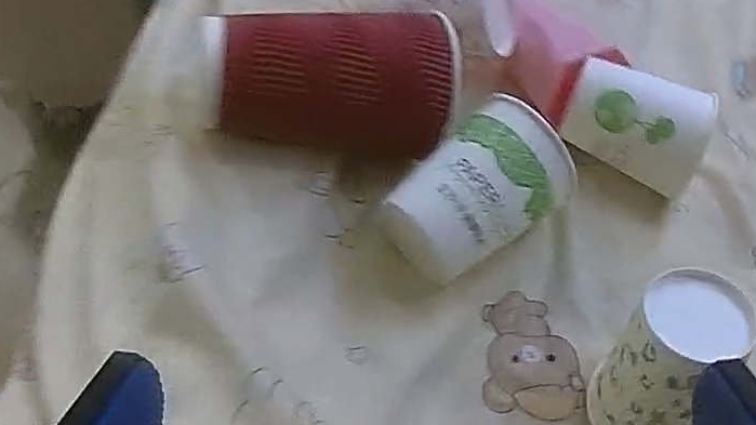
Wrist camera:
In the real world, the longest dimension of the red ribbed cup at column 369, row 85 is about 0.118 m.
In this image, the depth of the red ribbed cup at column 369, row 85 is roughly 0.332 m.
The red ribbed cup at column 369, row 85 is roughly 0.071 m across.
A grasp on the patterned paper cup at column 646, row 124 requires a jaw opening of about 0.058 m.
